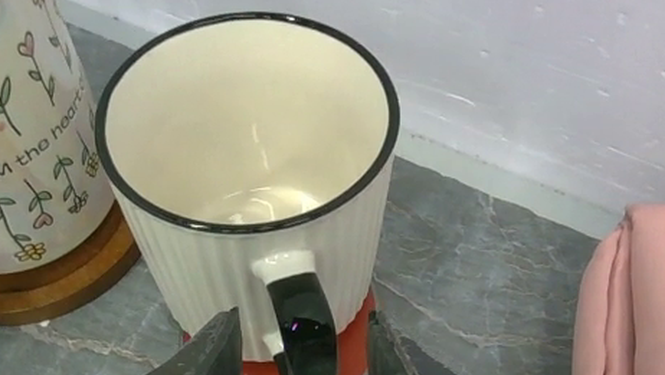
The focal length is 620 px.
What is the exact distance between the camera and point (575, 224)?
0.289 meters

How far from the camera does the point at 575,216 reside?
29.3 centimetres

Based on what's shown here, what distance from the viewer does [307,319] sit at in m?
0.154

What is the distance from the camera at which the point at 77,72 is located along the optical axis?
0.732ft

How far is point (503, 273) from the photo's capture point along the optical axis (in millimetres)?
266

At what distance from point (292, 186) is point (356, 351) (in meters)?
0.069

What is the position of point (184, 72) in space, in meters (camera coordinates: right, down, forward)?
(-0.048, -0.037, 0.207)

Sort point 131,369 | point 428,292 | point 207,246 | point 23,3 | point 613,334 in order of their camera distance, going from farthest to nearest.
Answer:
point 428,292 > point 131,369 > point 613,334 > point 23,3 > point 207,246

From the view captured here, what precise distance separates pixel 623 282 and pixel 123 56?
271 mm

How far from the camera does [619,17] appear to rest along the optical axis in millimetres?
245

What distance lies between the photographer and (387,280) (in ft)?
0.857

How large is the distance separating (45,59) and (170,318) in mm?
109

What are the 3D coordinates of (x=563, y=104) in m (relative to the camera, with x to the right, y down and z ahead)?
(0.101, -0.036, 0.282)

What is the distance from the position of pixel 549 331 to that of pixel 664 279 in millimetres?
53

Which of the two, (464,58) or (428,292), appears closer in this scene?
(428,292)

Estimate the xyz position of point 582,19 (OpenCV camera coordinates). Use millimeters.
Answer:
(97, -65, 252)

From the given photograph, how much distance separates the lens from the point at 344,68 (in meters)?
0.205

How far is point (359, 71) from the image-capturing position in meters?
0.201

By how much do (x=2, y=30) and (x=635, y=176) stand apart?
25.8 cm

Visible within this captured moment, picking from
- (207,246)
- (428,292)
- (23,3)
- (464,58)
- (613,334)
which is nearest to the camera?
(207,246)

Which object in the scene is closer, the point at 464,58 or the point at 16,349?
the point at 16,349

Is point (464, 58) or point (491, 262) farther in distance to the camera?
point (464, 58)
